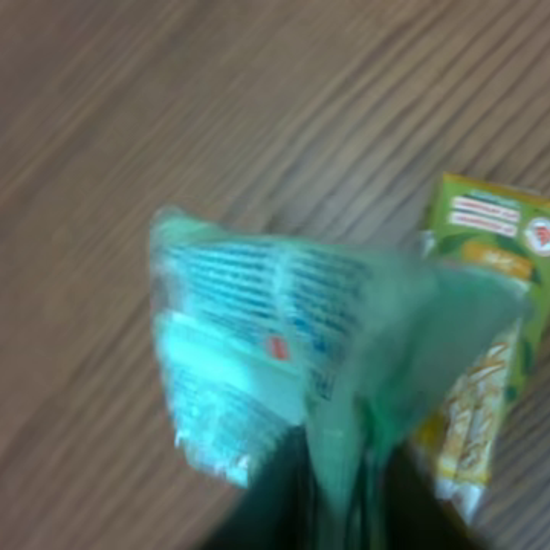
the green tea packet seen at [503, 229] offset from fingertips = 6.2 cm to the right, then 0.7 cm up, then 10.9 cm forward.
